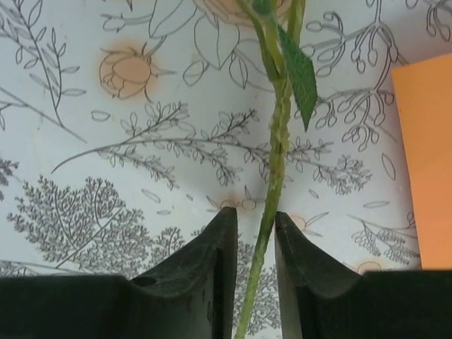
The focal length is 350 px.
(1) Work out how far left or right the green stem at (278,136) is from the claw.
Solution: Right 0.9 cm
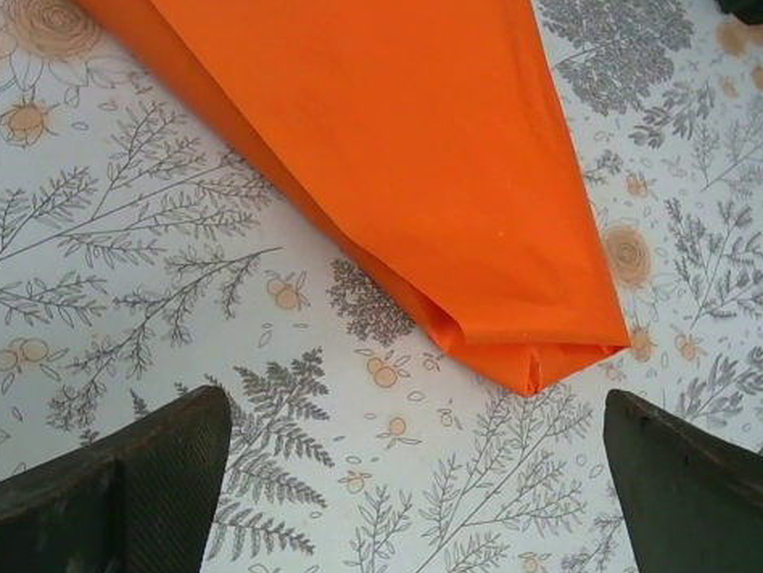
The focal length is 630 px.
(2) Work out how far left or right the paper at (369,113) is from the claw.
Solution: Left 2.3 cm
